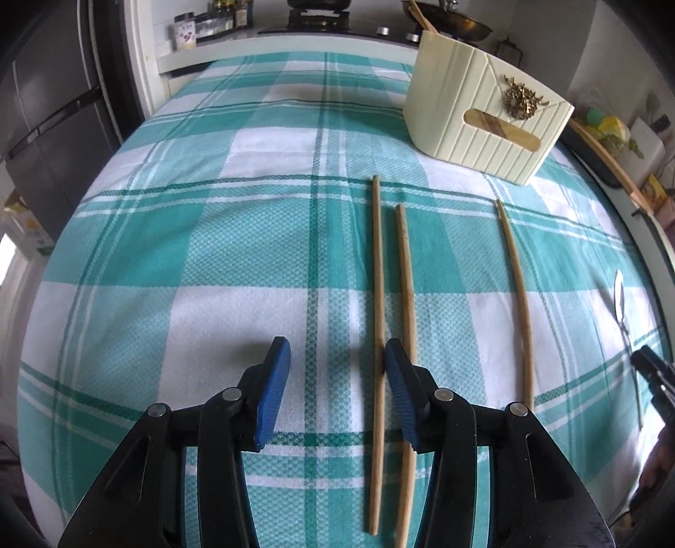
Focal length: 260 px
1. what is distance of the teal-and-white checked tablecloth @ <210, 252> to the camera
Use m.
Approximately 0.150 m.
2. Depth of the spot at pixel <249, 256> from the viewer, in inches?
Somewhere near 5.9 in.
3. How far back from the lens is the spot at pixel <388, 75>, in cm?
Roughly 38.9 cm.
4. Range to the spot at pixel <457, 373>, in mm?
Roughly 126 mm from the viewpoint.
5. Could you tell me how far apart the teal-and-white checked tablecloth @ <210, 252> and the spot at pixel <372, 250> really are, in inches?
It comes to 4.0 in.
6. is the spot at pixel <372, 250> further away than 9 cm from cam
Yes
